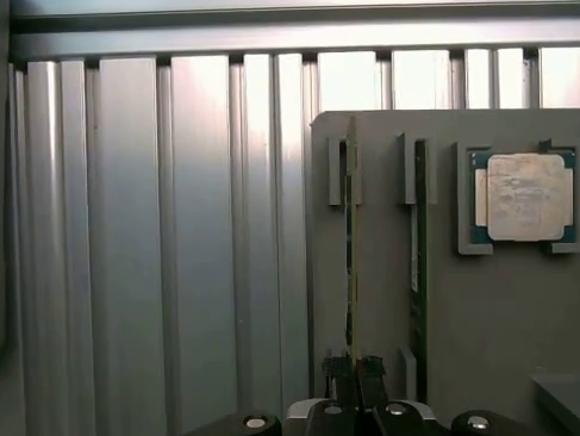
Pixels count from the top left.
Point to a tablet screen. This image doesn't seem to have a tablet screen in it.
Estimate the distance that separates point (x=548, y=245) and point (x=54, y=170). Use mm. The Euclidean distance from point (x=548, y=245) to point (x=54, y=170) measures 267 millimetres.
How far away does the holder seen at (x=492, y=323) sit from the point where this was shot (mm)? The distance from the camera to the holder seen at (x=492, y=323) is 239 millimetres.
